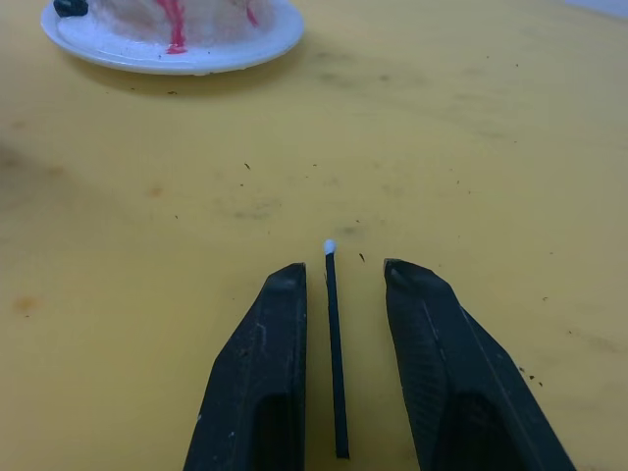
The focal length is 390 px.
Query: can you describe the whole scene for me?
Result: two black gripper fingers reach in from the bottom, with a thin dark stick with a pale tip lying between them on a yellow surface. at the top left there's part of a white plate holding something pale with red drips, and a small dark object at its edge. little dark specks are scattered around.
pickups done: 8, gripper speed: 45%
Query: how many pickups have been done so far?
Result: 8 pickups have been done so far.
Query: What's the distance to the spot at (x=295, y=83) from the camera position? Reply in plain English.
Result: I'd say 181 millimeters.
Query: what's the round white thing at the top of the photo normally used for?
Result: holding or serving food
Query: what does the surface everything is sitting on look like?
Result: it's a yellow surface with small dark specks and some smudges.
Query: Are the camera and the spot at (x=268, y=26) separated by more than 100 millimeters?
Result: Yes
